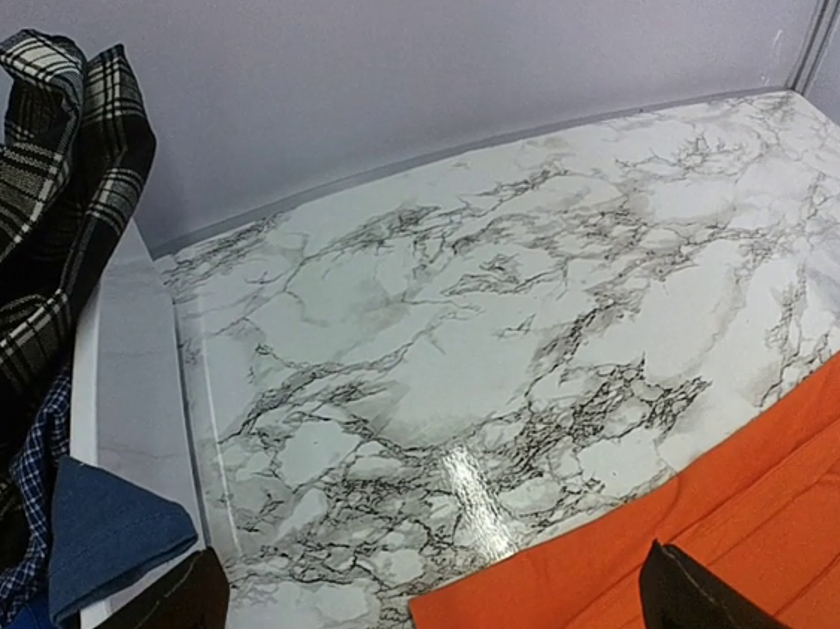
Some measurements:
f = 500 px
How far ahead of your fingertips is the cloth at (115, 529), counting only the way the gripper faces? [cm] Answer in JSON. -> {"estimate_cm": 2.6}
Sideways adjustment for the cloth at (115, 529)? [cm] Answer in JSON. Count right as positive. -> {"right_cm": -9.9}
